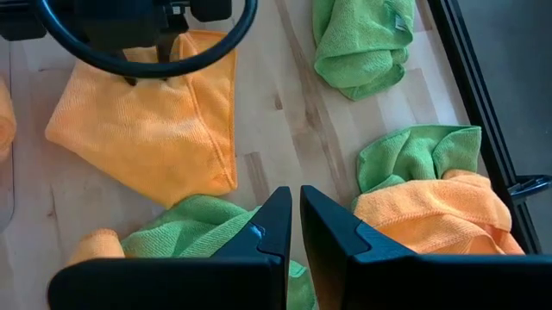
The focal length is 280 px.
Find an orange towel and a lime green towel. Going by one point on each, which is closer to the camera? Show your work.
Orange towel: pixel (148, 130), depth: about 28.3 cm
Lime green towel: pixel (424, 150), depth: about 36.7 cm
Compare the depths: 28.3 < 36.7
Answer: orange towel
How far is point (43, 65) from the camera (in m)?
0.300
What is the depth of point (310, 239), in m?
0.089
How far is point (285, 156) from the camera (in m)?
0.341
